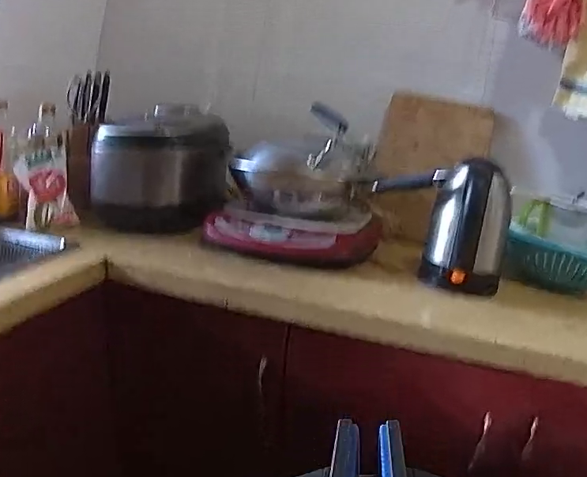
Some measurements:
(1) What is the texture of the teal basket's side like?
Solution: It has rows of slotted openings in its side.
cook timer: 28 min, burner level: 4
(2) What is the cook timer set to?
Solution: 28 min
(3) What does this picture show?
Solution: A kitchen corner with dark red cabinets and a tan counter holding a large pot-like cooker, a covered pan on a red base, a kettle, a cutting board and a teal basket.
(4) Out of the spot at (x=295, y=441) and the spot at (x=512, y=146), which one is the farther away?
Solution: Farther: the spot at (x=512, y=146)
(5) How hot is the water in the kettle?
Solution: Can't tell from the photo.
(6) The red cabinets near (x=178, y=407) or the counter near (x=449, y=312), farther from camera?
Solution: My answer is the red cabinets.
